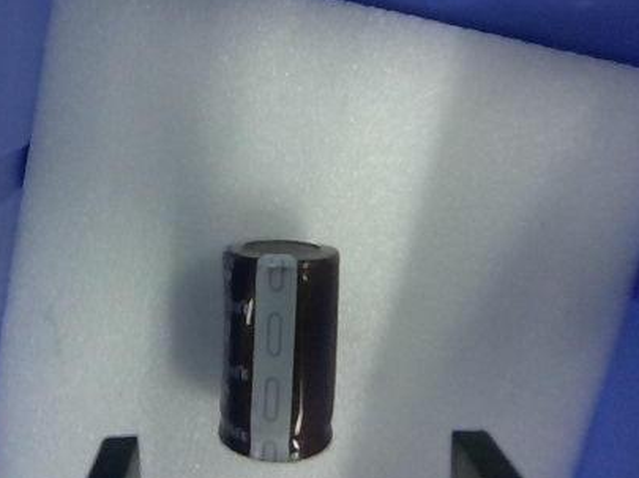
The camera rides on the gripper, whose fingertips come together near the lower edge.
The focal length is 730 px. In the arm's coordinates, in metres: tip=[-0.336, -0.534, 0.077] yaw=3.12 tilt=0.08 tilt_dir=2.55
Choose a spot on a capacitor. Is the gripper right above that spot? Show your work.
Capacitor: at (278, 377)
Spot straight below the gripper: (278, 409)
Offset right in the picture: about 0.001 m
Offset up in the picture: about 0.009 m
Picture right, in the arm's axes = (cos(yaw), sin(yaw)) = (cos(3.12), sin(3.12)) = (-1.000, 0.022)
Picture up, in the arm's axes = (-sin(yaw), cos(yaw)) = (-0.022, -1.000)
Move = offset right * picture right + offset up * picture up = 0.001 * (-1.000, 0.022) + 0.009 * (-0.022, -1.000) = (-0.001, -0.009) m
Goal = tip + move = (-0.336, -0.534) + (-0.001, -0.009) = (-0.337, -0.543) m
Length of the move = sqrt((-0.001)^2 + (-0.009)^2) = 0.009 m
Lined up (within 0.02 m)? 0.009 < 0.02, so yes
